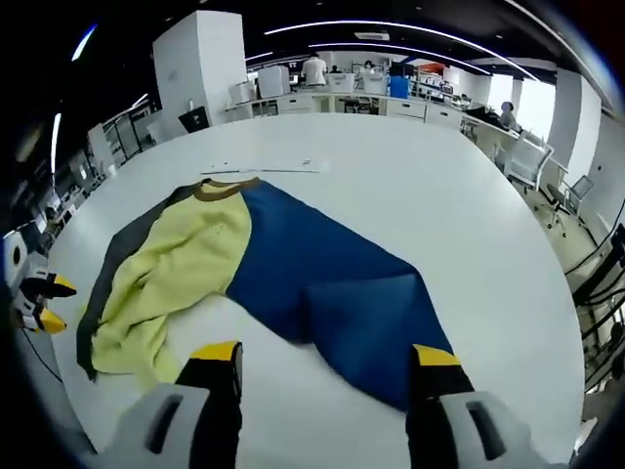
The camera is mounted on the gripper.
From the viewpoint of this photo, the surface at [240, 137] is 0.578 m away.
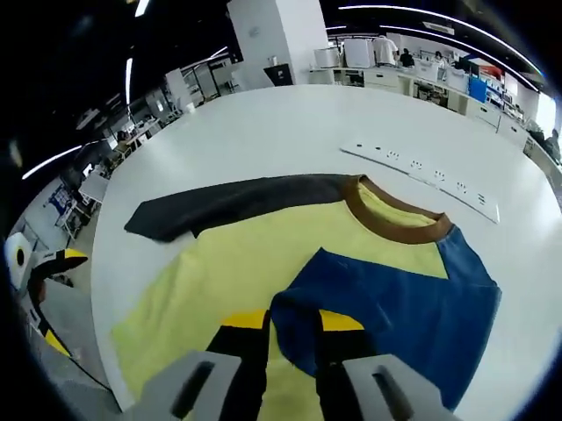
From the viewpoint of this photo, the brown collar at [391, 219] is 0.183 m away.
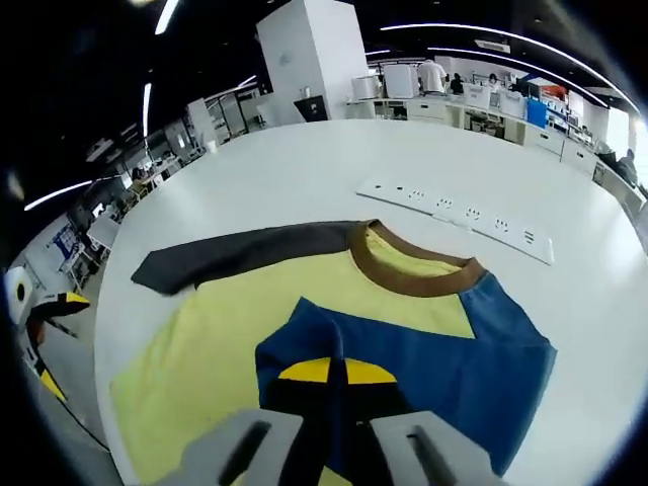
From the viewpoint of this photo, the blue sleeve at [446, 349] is 0.131 m away.
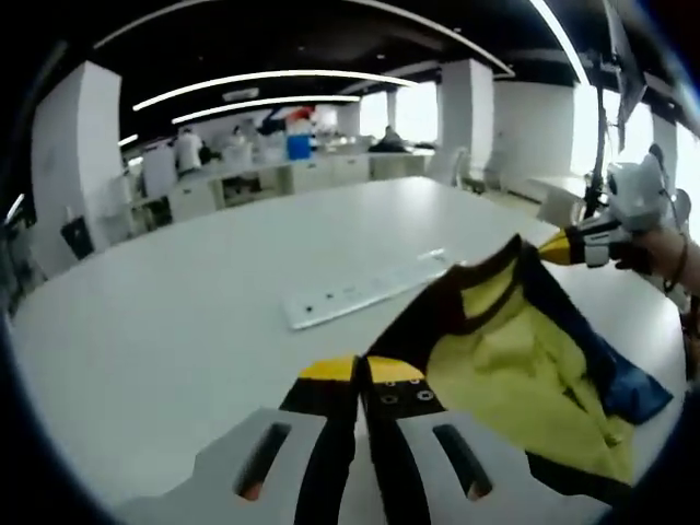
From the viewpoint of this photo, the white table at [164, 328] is 0.223 m away.
